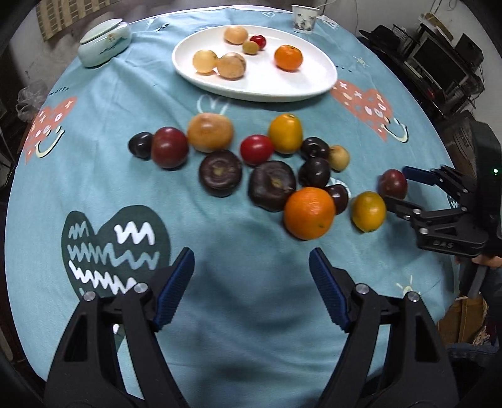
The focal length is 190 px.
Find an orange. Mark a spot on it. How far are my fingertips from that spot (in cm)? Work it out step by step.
Where the fingertips would meet: pixel (250, 249), depth ≈ 13.1 cm
Orange: pixel (309, 212), depth ≈ 14.0 cm
Forward = object depth − fingertip depth = 14.0 − 13.1 = 0.9 cm
Right of the fingertips ≈ 4.4 cm
Down from the fingertips ≈ -2.5 cm
Straight-line distance = √(forward² + right² + down²) = √(0.9² + 4.4² + (-2.5)²) = 5.1 cm
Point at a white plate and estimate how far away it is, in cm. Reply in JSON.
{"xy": [254, 62], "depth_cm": 25.0}
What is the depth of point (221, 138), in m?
0.165
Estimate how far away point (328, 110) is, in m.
0.232
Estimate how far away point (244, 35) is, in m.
0.255
